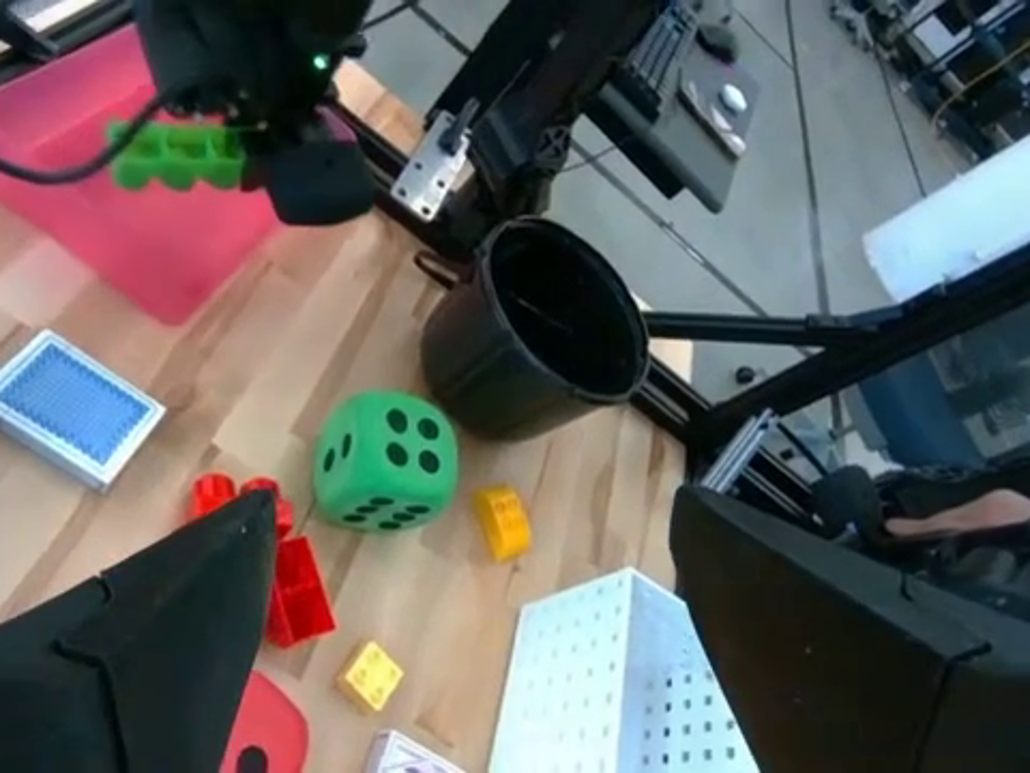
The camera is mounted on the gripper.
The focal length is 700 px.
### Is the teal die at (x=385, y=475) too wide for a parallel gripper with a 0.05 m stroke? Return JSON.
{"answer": true}

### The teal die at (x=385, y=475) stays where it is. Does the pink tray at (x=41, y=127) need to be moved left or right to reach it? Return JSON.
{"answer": "right"}

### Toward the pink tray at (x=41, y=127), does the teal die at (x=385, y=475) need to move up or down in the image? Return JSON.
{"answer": "up"}

